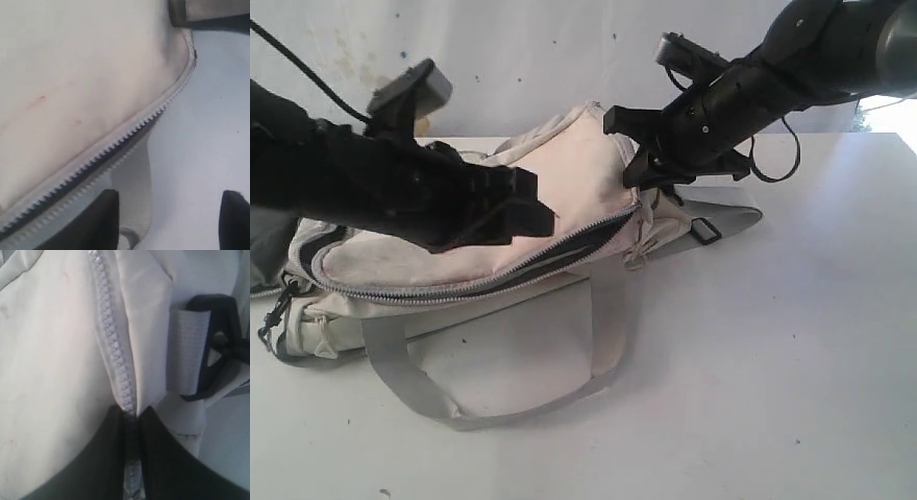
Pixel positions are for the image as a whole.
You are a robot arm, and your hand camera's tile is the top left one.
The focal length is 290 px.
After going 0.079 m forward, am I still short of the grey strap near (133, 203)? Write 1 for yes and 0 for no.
1
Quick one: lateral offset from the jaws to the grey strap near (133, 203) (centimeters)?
left by 4
